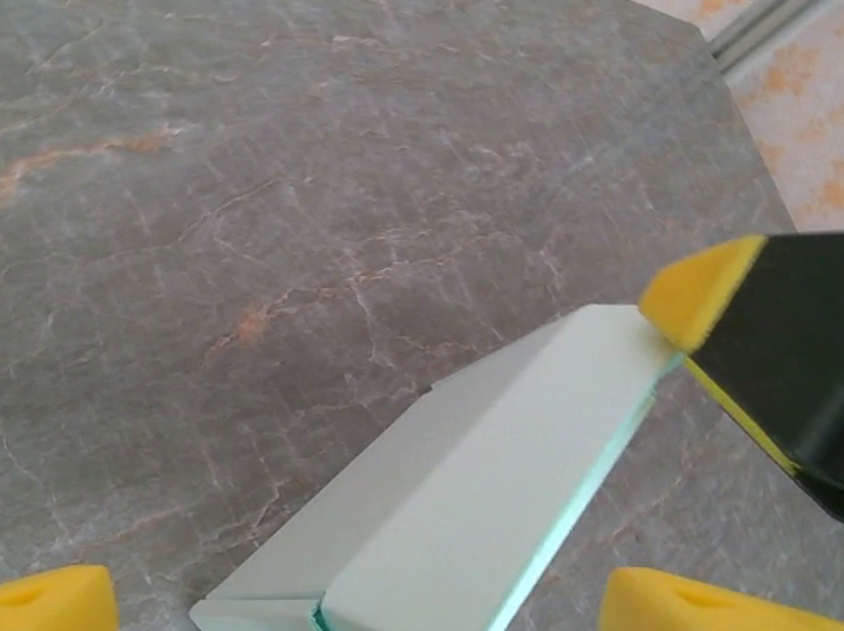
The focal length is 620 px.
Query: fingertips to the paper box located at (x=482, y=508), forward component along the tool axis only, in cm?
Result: 5.0
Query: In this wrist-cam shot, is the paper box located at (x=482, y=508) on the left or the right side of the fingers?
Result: right
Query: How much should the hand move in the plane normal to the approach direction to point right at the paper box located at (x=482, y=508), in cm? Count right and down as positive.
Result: [3.0, 2.3]
